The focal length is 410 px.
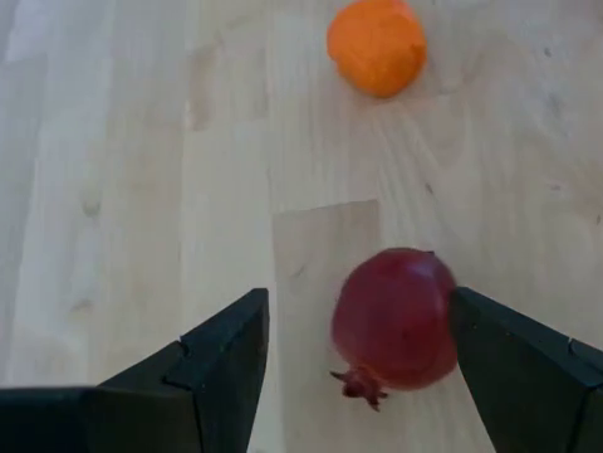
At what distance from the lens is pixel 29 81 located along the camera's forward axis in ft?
0.84

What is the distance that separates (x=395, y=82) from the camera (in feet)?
0.58

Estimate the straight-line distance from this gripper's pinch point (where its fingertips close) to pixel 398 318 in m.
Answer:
0.02

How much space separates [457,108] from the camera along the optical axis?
0.17 meters

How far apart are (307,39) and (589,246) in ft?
0.52

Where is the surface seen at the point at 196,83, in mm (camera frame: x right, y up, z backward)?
(-56, 76, -219)

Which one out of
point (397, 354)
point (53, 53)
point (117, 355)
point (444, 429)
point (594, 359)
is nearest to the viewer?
point (594, 359)

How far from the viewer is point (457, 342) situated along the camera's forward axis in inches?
3.85

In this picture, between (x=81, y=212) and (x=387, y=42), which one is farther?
(x=81, y=212)

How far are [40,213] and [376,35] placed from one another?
195 mm

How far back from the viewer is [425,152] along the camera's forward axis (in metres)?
0.17

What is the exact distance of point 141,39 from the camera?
23.9 cm

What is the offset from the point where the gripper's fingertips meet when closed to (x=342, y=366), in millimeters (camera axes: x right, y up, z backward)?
(1, -35, -51)

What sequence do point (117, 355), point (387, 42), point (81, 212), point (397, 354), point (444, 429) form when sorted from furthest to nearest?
1. point (81, 212)
2. point (117, 355)
3. point (387, 42)
4. point (444, 429)
5. point (397, 354)

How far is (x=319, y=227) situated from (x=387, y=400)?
7.5 centimetres

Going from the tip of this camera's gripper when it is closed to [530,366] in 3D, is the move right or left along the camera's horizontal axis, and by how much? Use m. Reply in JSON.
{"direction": "right", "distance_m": 0.025}

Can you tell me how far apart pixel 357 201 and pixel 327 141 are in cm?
3.3

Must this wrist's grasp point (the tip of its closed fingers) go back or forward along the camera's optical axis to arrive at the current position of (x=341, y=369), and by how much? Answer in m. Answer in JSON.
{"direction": "forward", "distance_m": 0.052}

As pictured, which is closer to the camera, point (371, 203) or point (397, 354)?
point (397, 354)

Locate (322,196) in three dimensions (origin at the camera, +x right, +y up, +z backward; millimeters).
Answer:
(9, 13, -182)

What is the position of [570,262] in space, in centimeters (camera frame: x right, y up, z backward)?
(10.1, -1.3, -14.7)

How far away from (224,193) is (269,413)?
100 mm

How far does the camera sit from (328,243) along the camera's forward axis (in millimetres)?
176

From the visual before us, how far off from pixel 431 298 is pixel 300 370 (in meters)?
0.07

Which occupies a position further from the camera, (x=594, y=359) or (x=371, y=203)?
(x=371, y=203)

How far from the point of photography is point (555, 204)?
15.4 cm

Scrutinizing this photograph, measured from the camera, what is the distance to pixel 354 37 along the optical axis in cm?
17.0
